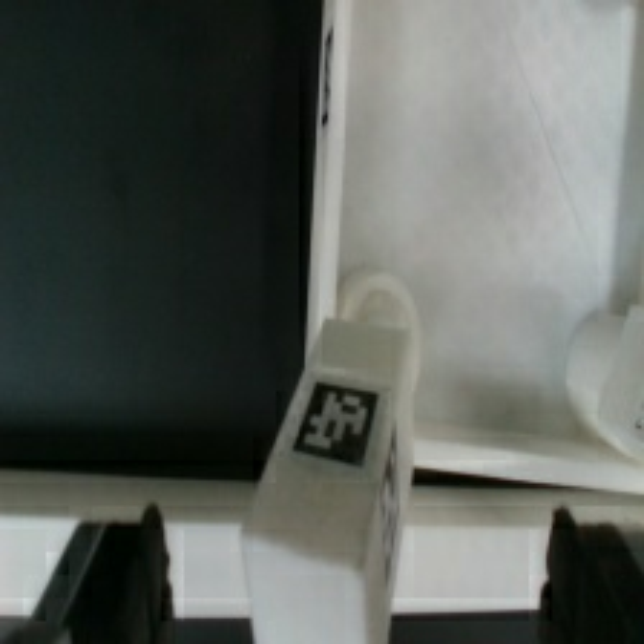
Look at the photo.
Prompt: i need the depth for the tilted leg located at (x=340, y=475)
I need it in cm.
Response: 11.7

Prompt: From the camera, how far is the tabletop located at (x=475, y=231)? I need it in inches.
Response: 8.1

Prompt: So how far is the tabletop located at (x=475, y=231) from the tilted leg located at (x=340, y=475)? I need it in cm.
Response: 11.9

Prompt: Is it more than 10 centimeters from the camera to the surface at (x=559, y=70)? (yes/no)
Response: yes

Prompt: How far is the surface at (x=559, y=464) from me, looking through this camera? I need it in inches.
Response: 7.4

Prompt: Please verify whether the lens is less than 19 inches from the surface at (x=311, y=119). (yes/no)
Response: yes

